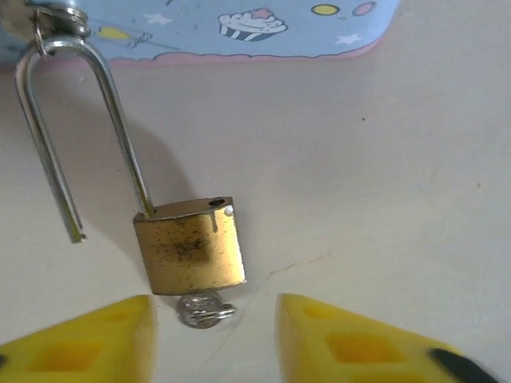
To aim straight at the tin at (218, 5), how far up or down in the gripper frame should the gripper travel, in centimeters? Up: 6.9 cm.
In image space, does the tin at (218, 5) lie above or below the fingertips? Above.
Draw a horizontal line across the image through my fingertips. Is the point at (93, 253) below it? No.
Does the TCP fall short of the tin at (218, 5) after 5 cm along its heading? No.
